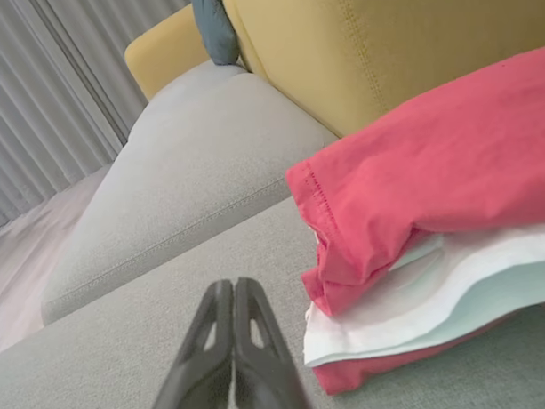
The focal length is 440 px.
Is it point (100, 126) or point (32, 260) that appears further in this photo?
point (100, 126)

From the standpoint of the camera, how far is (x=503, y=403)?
6.79 inches

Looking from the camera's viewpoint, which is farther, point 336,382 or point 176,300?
point 176,300

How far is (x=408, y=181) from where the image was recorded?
0.711ft

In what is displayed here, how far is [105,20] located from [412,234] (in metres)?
3.780

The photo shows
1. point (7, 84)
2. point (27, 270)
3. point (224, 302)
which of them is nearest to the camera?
point (224, 302)

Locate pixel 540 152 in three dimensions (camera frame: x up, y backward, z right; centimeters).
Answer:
(2.0, -18.9, 10.7)

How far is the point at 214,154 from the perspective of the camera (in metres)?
0.765

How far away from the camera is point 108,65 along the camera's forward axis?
3540mm

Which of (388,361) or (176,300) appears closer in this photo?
(388,361)

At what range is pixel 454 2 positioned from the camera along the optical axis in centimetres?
51.6

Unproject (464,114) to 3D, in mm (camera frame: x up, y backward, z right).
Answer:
(42, -226, 91)

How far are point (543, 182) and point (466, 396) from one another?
9.0 centimetres

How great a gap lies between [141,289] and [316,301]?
0.243 m

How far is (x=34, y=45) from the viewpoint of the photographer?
3.383 meters

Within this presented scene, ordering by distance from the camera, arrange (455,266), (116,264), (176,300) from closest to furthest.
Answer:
(455,266) → (176,300) → (116,264)

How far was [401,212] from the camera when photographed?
0.639 feet

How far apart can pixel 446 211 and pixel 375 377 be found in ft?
0.271

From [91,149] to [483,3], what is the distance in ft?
12.006

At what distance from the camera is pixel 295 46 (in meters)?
0.771

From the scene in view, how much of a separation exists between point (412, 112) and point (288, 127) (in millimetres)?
515

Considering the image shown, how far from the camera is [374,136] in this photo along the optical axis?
25.6cm

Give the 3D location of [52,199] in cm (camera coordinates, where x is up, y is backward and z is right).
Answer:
(5.0, -364.9, -189.8)
